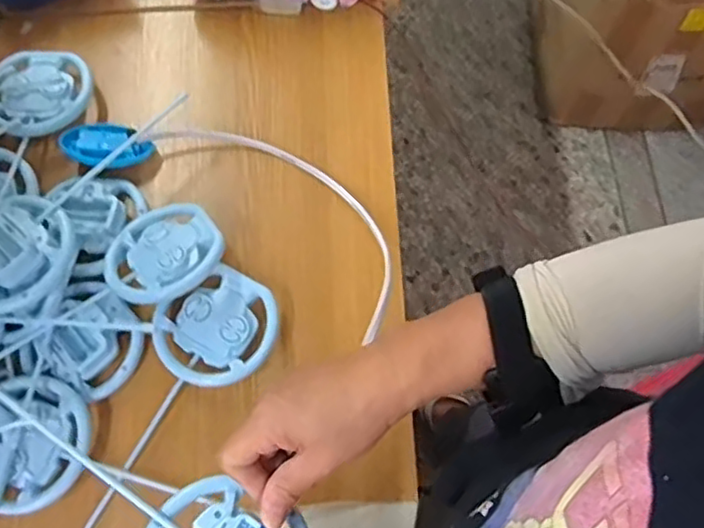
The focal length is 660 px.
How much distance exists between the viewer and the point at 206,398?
0.559 meters

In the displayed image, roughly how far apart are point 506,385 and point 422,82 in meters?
1.155

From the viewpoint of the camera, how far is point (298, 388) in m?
0.377

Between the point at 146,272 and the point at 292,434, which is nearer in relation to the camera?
the point at 292,434

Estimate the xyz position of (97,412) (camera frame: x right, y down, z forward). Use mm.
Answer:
(-213, 124, 548)

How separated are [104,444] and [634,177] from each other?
48.41 inches

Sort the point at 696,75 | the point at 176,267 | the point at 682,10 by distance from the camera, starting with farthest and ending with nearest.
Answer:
the point at 696,75 > the point at 682,10 > the point at 176,267

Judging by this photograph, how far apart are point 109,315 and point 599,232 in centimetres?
111.4

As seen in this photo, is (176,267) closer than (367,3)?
Yes

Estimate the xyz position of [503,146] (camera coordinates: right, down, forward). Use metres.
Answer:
(0.332, -0.257, 1.435)

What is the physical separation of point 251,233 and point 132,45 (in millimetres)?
253

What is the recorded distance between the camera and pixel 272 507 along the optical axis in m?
0.388

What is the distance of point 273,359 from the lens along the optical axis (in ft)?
1.831

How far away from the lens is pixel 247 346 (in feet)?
1.797

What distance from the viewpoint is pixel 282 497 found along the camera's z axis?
1.270 feet

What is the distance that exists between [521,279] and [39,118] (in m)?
0.487

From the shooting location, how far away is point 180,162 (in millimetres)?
634

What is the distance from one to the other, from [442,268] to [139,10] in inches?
32.98

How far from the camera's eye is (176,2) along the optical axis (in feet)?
2.240

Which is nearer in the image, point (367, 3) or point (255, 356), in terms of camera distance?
point (255, 356)

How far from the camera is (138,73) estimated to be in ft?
2.207

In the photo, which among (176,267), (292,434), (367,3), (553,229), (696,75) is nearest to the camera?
(292,434)

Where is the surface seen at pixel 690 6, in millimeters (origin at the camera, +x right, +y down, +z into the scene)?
(571, -435, 1106)
